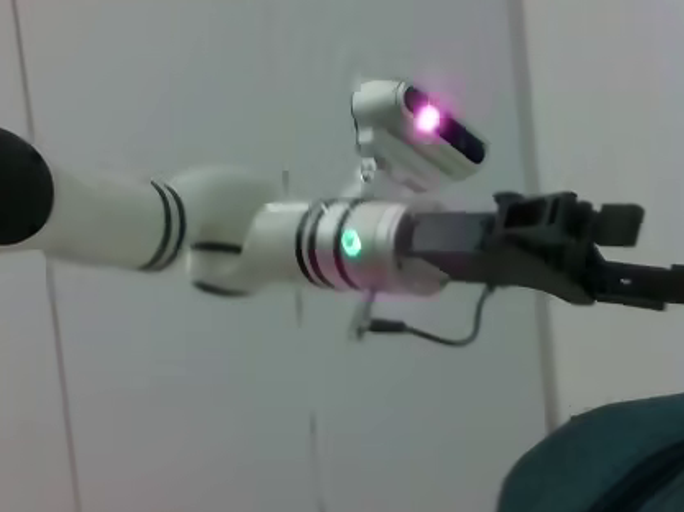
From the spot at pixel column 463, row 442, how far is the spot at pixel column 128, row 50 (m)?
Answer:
They're about 0.786 m apart.
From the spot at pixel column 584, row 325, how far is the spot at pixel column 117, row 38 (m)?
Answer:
They're about 0.809 m apart.
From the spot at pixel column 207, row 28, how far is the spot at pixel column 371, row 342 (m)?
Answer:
They're about 0.536 m apart.
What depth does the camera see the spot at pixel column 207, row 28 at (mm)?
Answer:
About 1515 mm.
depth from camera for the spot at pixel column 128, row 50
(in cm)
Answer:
Roughly 152.0 cm from the viewpoint.
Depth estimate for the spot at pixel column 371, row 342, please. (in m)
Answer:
Maybe 1.530 m.
